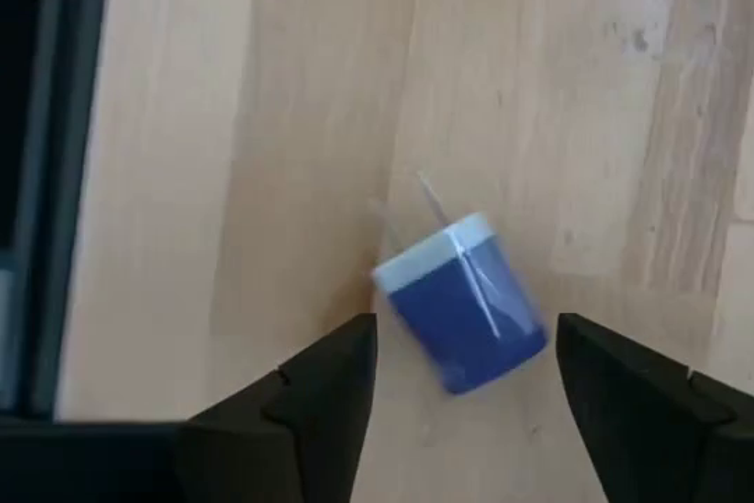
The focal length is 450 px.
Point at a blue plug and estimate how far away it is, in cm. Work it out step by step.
Location: (462, 301)
Endpoints: (395, 315), (501, 253)
Span in pixels = √((501 − 395)² + (315 − 253)²) = 123 px
Real span ≈ 2.7 cm
Distance = focal length × real span / span in pixels = 450 × 2.7 / 123 = 9.9 cm
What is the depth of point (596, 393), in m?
0.086
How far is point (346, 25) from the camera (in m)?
0.124
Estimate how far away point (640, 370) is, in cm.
7.4
